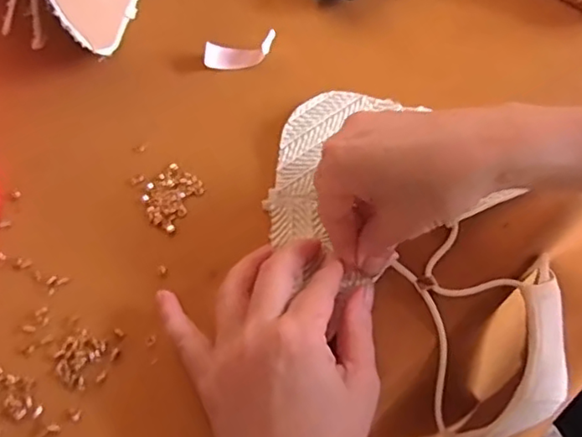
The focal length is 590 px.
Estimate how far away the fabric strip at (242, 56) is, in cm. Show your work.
Edges: (202, 60), (271, 46)
Real size ≈ 5.6 cm
Apparent size = sqrt((271 - 202)^2 + (60 - 46)^2) = 70 px
Distance = focal length * real size / apparent size = 590 * 5.6 / 70 = 47.2 cm
